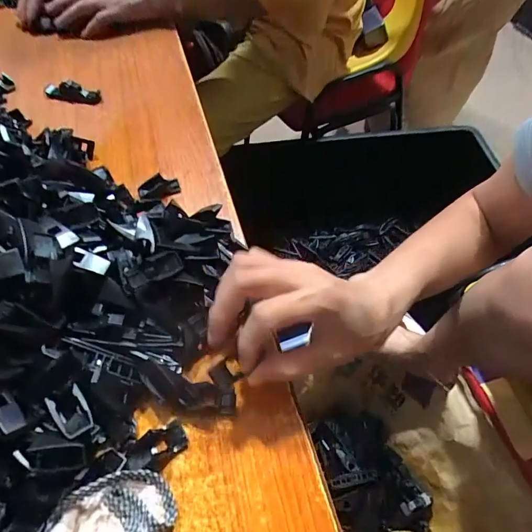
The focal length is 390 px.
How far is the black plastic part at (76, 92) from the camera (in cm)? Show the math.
Edges: (44, 88), (101, 99)
Actual size ≈ 7.5 cm
Size in the image = √((101 - 44)² + (99 - 88)²) = 58 px
Depth = focal length × actual size / size in the image = 390 × 7.5 / 58 = 50.4 cm
